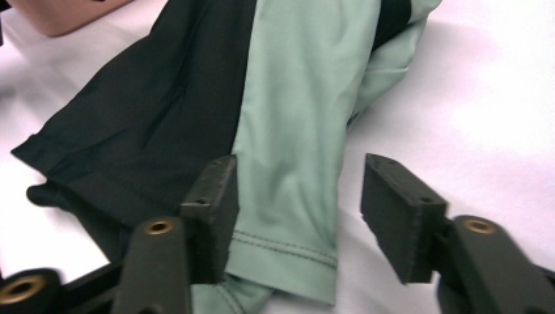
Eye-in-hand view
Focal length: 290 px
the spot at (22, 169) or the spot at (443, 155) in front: the spot at (443, 155)
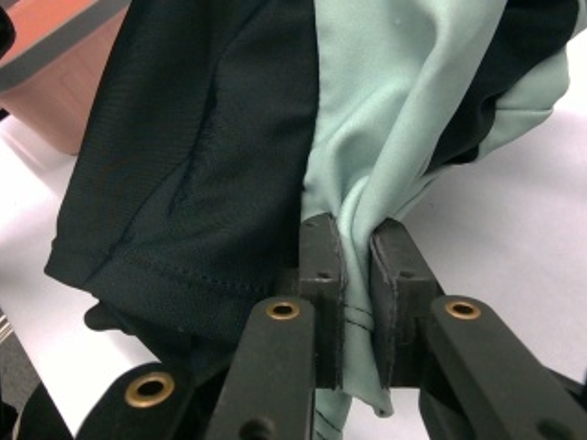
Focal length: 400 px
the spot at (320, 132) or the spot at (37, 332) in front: the spot at (320, 132)
